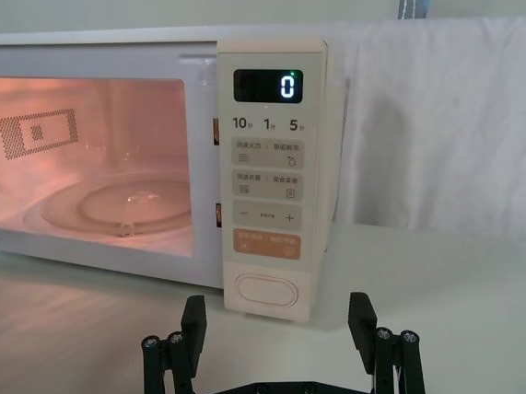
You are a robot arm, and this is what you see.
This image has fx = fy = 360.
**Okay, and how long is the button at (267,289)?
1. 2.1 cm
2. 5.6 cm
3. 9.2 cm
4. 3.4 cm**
2.

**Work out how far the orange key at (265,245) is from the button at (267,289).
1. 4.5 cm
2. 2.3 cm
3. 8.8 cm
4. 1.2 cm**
1.

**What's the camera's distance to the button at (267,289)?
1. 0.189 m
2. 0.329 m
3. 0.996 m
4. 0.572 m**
2.

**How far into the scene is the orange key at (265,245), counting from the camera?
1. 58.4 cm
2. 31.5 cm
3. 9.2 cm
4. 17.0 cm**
2.

